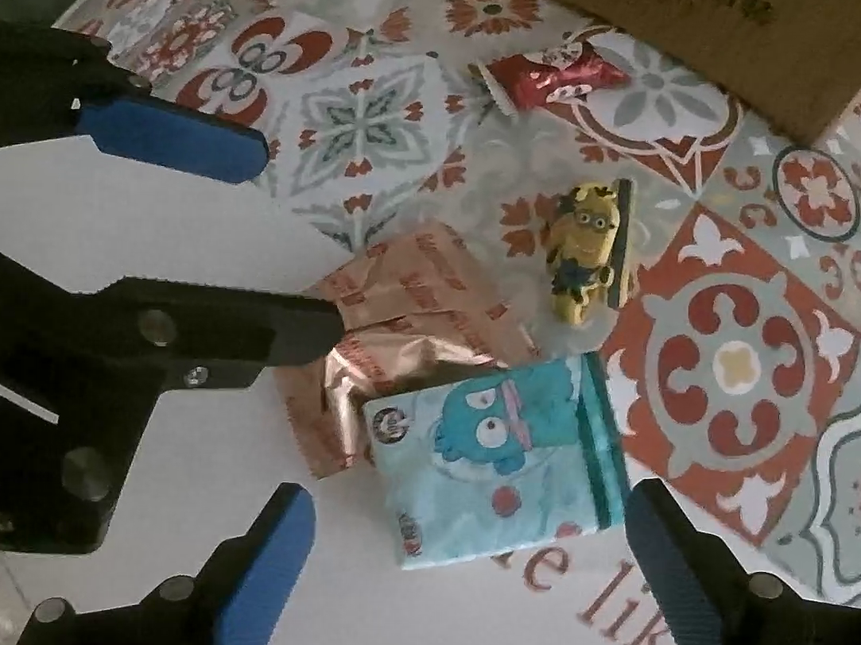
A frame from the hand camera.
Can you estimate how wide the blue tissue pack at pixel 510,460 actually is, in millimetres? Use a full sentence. The span of the blue tissue pack at pixel 510,460 from edge to edge is 67 mm.
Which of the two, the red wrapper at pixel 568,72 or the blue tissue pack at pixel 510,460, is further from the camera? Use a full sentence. Of the red wrapper at pixel 568,72 and the blue tissue pack at pixel 510,460, the more distant from the viewpoint is the red wrapper.
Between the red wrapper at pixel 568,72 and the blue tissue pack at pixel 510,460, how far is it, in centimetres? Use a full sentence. The distance of the blue tissue pack at pixel 510,460 from the red wrapper at pixel 568,72 is about 15.4 cm.
